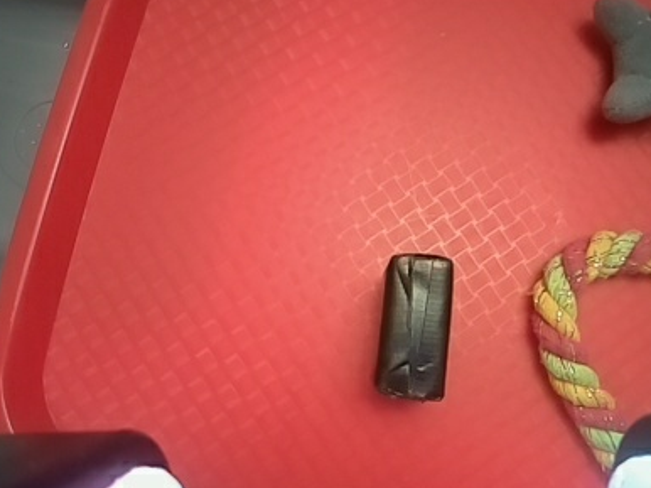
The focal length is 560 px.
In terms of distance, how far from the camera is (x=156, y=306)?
0.760 feet

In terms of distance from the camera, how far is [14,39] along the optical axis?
29.2cm

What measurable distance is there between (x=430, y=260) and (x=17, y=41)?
0.246 meters

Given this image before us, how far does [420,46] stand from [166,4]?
0.377ft

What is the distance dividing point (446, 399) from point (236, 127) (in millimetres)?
144

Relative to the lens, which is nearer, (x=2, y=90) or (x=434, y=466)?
(x=434, y=466)

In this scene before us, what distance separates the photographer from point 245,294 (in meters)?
0.231

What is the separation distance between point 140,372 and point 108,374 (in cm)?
1.3

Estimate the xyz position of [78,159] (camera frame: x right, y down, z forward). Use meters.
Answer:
(-0.101, -0.035, 0.235)

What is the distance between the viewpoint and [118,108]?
246 mm

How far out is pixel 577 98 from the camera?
9.50 inches

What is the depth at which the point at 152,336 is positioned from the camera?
230 millimetres

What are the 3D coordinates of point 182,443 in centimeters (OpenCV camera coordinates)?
(-5.7, 7.9, 22.2)

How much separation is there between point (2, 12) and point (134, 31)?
93 millimetres

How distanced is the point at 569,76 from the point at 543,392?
141 millimetres

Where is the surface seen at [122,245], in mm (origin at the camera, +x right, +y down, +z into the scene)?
(-84, 1, 236)

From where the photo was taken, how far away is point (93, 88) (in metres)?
0.238

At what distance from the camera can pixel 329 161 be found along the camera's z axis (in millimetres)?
239

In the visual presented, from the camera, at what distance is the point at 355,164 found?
239mm

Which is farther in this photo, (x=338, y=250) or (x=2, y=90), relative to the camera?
(x=2, y=90)

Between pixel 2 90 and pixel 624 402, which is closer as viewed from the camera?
pixel 624 402
